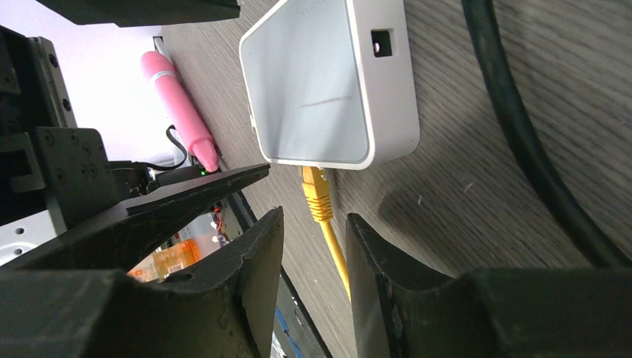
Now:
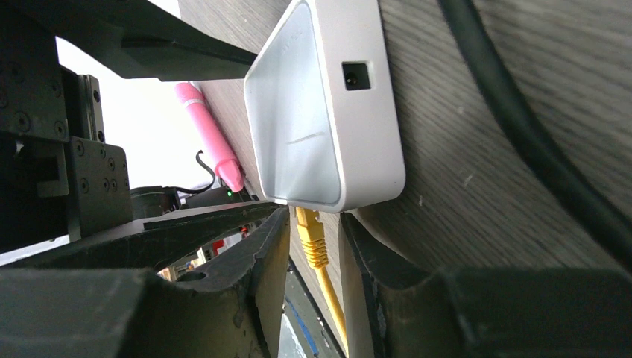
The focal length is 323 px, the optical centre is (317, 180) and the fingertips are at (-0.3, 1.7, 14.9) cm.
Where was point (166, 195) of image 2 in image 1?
[136, 172]
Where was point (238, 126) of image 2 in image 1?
[217, 105]
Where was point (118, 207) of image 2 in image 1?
[102, 193]
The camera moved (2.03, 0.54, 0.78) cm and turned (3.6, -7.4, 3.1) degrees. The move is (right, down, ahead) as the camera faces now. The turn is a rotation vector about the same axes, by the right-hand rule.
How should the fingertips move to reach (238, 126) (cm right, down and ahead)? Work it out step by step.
Same point in image 1: (217, 105)
Lens distortion: small
With the camera's turn undone = (217, 105) rotated by (-3.6, 7.4, -3.1) degrees = (259, 132)
Parallax in x = 259 - 238 = 21 px
Pixels from centre = 259 - 317 = -58 px
Depth = (focal length × move right - pixels from centre × move ahead) / parallax = (323 × 2.03 - (-58) × 0.78) / 21 = (655.69 - (-45.24)) / 21 = 700.93 / 21 = 33.4 cm
Right of the camera = (x - centre x) × depth / focal length = (238 - 317) × 33.4 / 323 = -8.2 cm
Down from the camera = (y - centre y) × depth / focal length = (126 - 180) × 33.4 / 323 = -5.6 cm
From the fingertips = (right, down, depth) - fingertips = (-8.2, -5.6, 33.4) - (-0.3, 1.7, 14.9) = (-7.9, -7.3, 18.5) cm
Between the fingers? no
